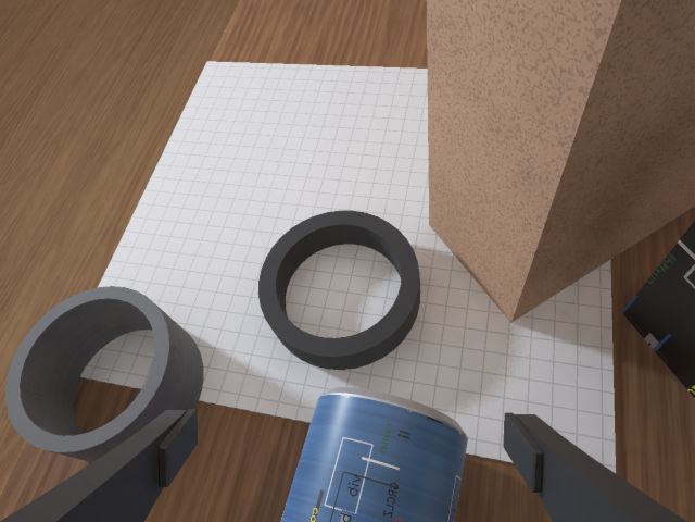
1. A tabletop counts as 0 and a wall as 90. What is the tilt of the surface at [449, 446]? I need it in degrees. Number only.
53
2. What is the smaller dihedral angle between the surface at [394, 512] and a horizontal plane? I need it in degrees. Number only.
21
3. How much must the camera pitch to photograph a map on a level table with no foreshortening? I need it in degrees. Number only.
30
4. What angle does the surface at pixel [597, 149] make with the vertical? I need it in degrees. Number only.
0
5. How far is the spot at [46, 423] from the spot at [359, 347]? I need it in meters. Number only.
0.175
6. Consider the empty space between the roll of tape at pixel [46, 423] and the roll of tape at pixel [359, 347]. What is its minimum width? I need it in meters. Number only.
0.048
